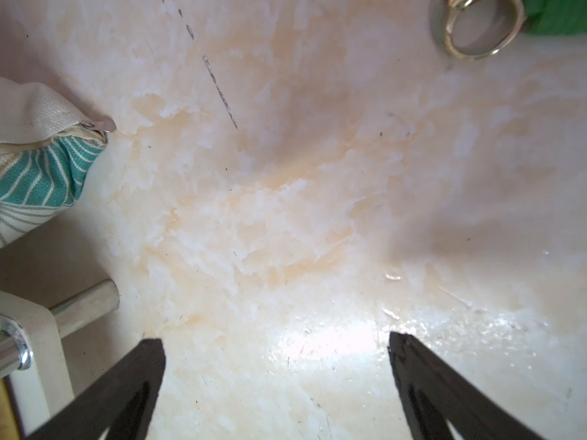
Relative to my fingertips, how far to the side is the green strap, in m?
right: 0.094 m
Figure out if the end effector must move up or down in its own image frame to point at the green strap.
up
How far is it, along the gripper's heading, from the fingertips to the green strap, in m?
~0.041 m
